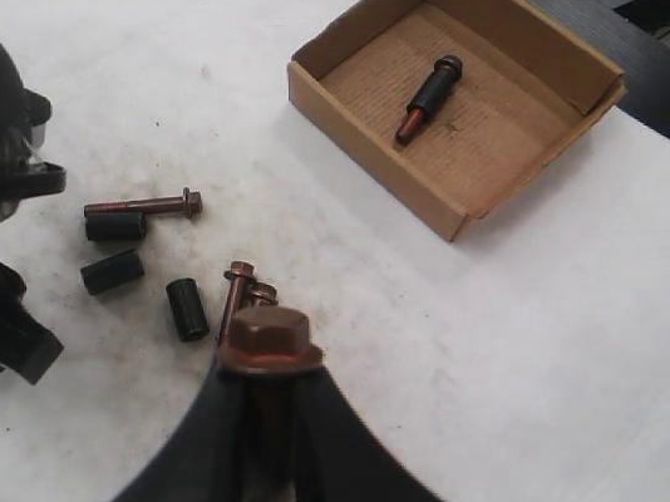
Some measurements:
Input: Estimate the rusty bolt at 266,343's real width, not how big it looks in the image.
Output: Something like 1.6 centimetres.
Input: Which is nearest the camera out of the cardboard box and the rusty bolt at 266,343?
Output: That's the rusty bolt.
